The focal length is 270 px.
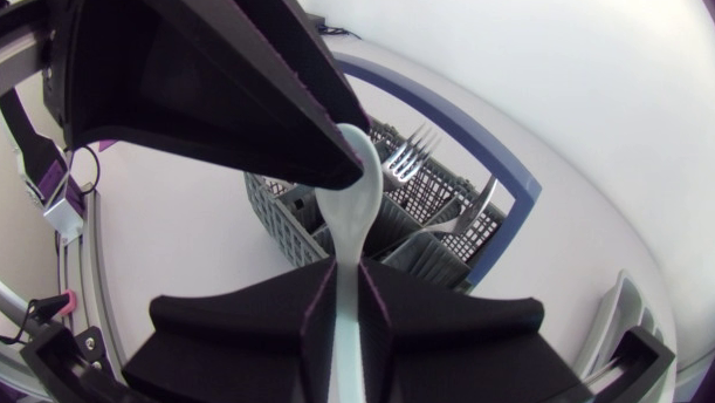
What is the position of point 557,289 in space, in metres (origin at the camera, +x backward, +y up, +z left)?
(-0.296, -0.134, -0.296)

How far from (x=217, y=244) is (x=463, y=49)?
72.6 cm

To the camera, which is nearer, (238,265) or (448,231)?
(448,231)

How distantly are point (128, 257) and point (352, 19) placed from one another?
99.4 centimetres

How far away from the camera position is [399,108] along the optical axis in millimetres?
536

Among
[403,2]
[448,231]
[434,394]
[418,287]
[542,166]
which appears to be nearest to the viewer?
[434,394]

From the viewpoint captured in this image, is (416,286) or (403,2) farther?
(403,2)

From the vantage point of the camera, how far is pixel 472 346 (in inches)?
1.58

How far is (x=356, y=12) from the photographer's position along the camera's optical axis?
79.8 cm

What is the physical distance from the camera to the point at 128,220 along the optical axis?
29.8 centimetres

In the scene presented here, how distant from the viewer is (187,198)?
1.114 feet

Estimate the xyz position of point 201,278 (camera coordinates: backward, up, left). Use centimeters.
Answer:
(-27.0, -9.4, 18.5)

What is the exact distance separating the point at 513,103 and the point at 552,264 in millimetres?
439

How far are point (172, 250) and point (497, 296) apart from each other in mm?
426

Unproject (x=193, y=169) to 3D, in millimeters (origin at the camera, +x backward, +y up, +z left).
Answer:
(-377, 51, 269)

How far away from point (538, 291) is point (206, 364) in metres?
0.396

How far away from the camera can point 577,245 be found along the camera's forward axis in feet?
1.143

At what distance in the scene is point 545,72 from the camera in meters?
0.457

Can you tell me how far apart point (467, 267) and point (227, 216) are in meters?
0.298

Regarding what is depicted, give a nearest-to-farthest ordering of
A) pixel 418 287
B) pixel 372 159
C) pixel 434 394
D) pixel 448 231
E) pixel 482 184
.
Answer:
1. pixel 434 394
2. pixel 418 287
3. pixel 372 159
4. pixel 448 231
5. pixel 482 184

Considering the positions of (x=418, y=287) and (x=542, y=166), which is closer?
(x=418, y=287)

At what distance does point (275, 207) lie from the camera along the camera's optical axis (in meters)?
0.214

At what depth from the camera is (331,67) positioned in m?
0.087
